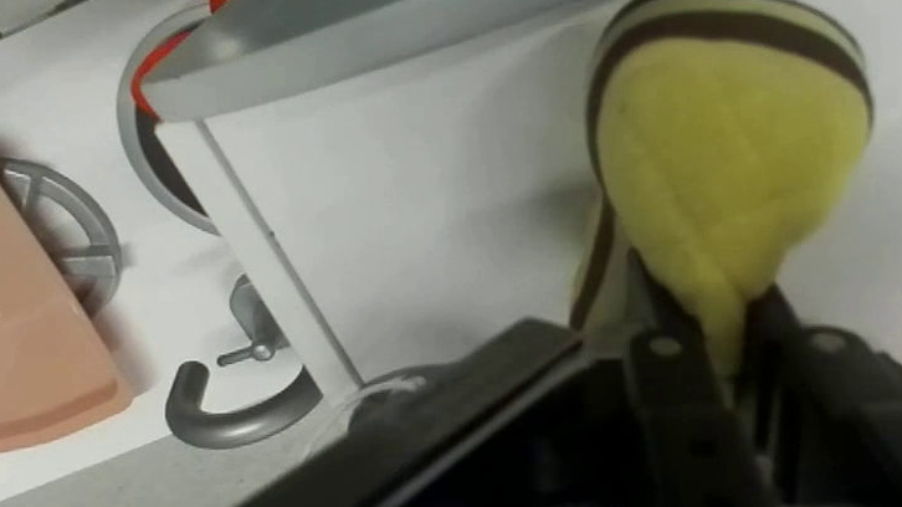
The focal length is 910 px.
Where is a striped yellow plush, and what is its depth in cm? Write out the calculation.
Location: (727, 95)
Edge pixels: (589, 131), (828, 213)
Size in the image = sqrt((828 - 589)**2 + (213 - 131)**2) = 253 px
Real size ~ 4.3 cm
Distance = focal length * real size / size in the image = 910 * 4.3 / 253 = 15.5 cm
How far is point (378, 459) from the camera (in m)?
0.103
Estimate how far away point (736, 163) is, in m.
0.145
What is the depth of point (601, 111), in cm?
15.9
